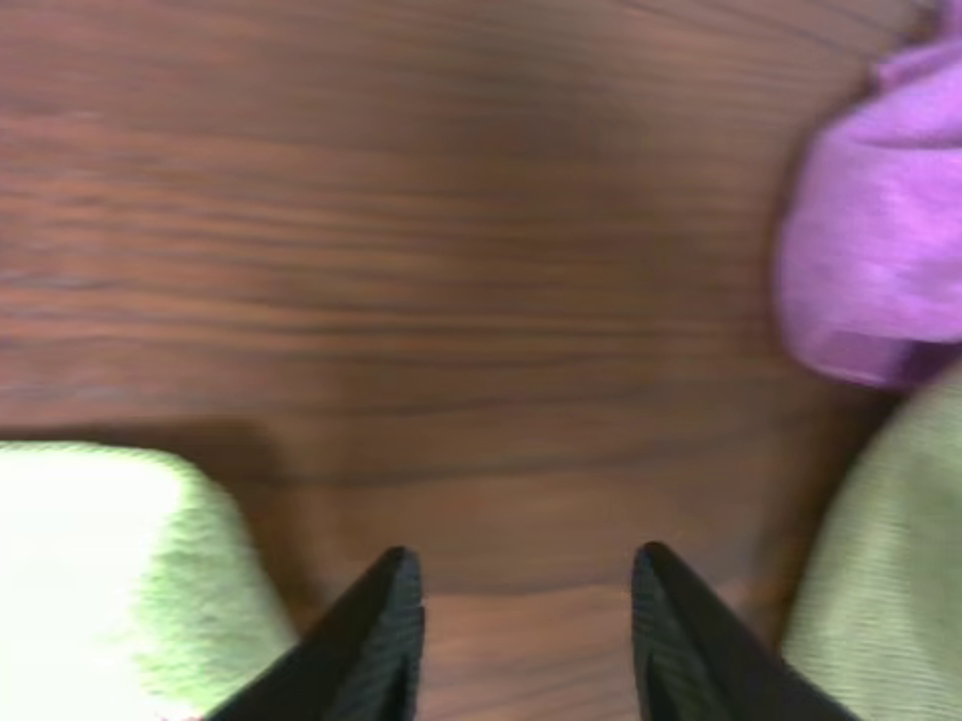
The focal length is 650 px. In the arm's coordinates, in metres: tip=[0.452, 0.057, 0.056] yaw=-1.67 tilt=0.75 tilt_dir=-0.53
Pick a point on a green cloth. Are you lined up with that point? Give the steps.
Green cloth: pixel (81, 607)
Where the gripper would land if it went straight down: (419, 563)
Error right in the image ~ -0.069 m
Error up in the image ~ -0.008 m
Image right, in the arm's axes = (cos(yaw), sin(yaw)) = (cos(-1.67), sin(-1.67)) = (-0.099, -0.995)
Image up, in the arm's axes = (-sin(yaw), cos(yaw)) = (0.995, -0.099)
Move = error right * image right + error up * image up = -0.069 * (-0.099, -0.995) + (-0.008) * (0.995, -0.099) = (-0.001, 0.069) m
Goal = tip + move = (0.452, 0.057) + (-0.001, 0.069) = (0.451, 0.126) m
Distance to move = sqrt((-0.001)**2 + 0.069**2) = 0.069 m
Lined up (within 0.02 m)? 0.069 >= 0.02, so no
